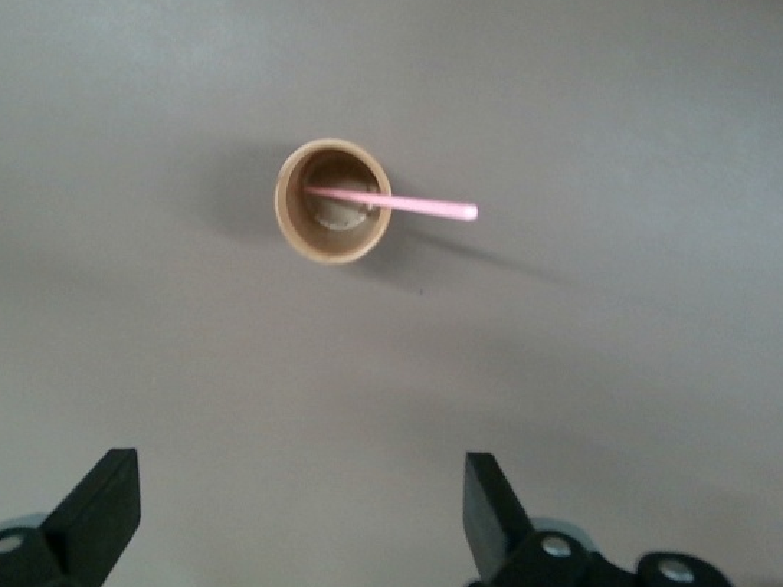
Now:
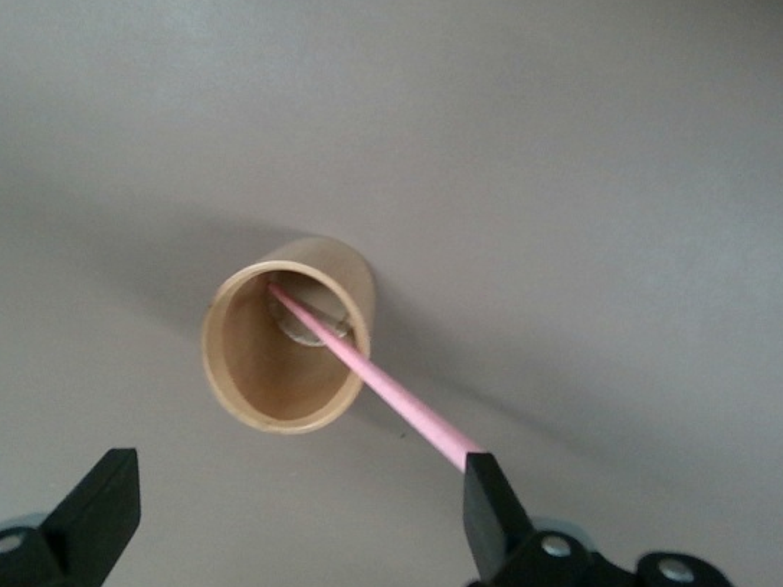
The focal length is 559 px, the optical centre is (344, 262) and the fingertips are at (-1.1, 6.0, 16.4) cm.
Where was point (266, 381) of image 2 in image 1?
[320, 242]
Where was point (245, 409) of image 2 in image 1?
[310, 251]
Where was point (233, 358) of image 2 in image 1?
[295, 223]
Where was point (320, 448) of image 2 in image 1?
[358, 313]
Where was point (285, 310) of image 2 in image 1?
[320, 199]
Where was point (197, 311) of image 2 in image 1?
[250, 220]
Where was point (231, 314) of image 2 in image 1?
[289, 191]
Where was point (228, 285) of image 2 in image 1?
[287, 165]
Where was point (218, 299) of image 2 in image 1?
[282, 175]
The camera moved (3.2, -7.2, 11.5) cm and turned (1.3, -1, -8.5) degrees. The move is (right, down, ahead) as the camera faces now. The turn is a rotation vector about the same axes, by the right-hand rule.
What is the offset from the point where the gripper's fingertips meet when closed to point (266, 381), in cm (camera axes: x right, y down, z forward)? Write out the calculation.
Same point in image 1: (320, 242)
Lens distortion: small
Corrected for the turn = (320, 242) rotated by (-1.3, 1, 8.5) degrees = (332, 252)
Parallax in y = 252 - 381 = -129 px
Pixels from centre = 252 - 262 = -10 px
Depth = (focal length · move down - pixels from centre · move ahead) / parallax = (559 · (-7.2) - (-10) · 11.5) / (-129) = (-4024.8 - (-115)) / (-129) = -3909.8 / (-129) = 30.3 cm
Right of the camera = (x - centre x) · depth / focal length = (266 - 344) · 30.3 / 559 = -4.2 cm
Down from the camera = (y - centre y) · depth / focal length = (381 - 262) · 30.3 / 559 = 6.5 cm
From the fingertips = (right, down, depth) - fingertips = (-4.2, 6.5, 30.3) - (-1.1, 6.0, 16.4) = (-3.1, 0.5, 13.9) cm
Between the fingers? no
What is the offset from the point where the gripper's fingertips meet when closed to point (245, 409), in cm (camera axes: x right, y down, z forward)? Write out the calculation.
Same point in image 1: (310, 251)
Lens distortion: small
Corrected for the turn = (310, 251) rotated by (-1.3, 1, 8.5) degrees = (321, 259)
Parallax in y = 259 - 409 = -150 px
Pixels from centre = 259 - 262 = -3 px
Depth = (focal length · move down - pixels from centre · move ahead) / parallax = (559 · (-7.2) - (-3) · 11.5) / (-150) = (-4024.8 - (-34.5)) / (-150) = -3990.3 / (-150) = 26.6 cm
Right of the camera = (x - centre x) · depth / focal length = (245 - 344) · 26.6 / 559 = -4.7 cm
Down from the camera = (y - centre y) · depth / focal length = (409 - 262) · 26.6 / 559 = 7.0 cm
From the fingertips = (right, down, depth) - fingertips = (-4.7, 7.0, 26.6) - (-1.1, 6.0, 16.4) = (-3.6, 1.0, 10.2) cm
Between the fingers? no
